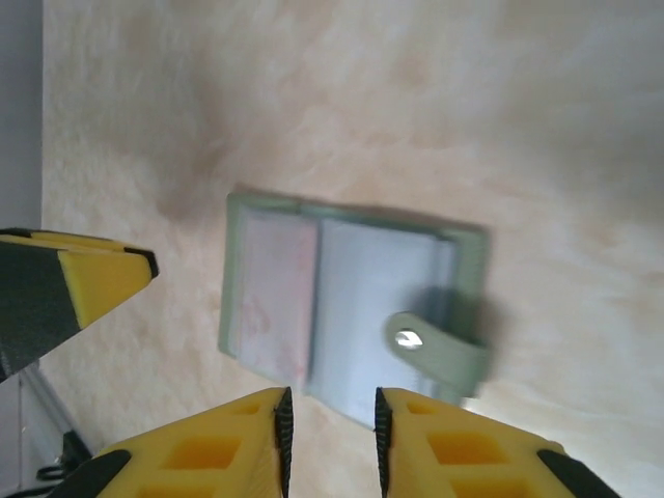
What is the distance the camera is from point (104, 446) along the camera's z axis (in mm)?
438

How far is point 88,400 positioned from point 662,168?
536 millimetres

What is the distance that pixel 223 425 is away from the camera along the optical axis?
0.07 m

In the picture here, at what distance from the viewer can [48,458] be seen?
0.57 meters

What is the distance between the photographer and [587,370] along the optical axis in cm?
14.2

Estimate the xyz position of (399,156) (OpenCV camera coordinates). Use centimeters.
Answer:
(3.0, -4.3, 18.2)

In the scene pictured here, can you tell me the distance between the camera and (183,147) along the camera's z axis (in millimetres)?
291

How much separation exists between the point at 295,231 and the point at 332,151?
0.05 m

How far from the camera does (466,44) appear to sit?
0.522 feet

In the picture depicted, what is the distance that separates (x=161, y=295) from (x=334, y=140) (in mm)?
208

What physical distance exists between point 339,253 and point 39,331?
0.14m

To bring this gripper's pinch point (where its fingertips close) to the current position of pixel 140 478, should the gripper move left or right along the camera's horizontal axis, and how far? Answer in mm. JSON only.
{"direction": "left", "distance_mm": 28}

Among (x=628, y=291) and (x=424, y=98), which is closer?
(x=628, y=291)

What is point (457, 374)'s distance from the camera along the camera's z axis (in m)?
0.16

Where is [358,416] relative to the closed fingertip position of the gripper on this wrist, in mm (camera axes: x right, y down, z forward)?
(12, 46, 110)

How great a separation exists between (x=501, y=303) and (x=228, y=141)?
188 mm

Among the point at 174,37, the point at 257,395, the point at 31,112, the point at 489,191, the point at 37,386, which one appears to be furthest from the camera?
the point at 37,386

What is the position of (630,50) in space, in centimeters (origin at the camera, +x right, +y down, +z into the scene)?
(9.4, -6.4, 12.7)

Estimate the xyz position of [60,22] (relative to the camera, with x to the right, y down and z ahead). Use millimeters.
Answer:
(-279, -238, 415)

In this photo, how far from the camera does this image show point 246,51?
24.0 cm

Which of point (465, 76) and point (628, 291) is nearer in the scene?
point (628, 291)

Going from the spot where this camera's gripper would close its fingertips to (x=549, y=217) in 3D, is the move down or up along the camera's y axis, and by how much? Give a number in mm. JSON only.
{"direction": "up", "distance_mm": 48}

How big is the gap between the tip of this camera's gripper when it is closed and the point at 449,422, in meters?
0.03

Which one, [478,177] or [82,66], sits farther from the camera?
[82,66]

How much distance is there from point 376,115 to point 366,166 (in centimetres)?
2.3

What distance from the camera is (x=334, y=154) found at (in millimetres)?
205

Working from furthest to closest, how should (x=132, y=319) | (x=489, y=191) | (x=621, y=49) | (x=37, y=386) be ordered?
(x=37, y=386)
(x=132, y=319)
(x=489, y=191)
(x=621, y=49)
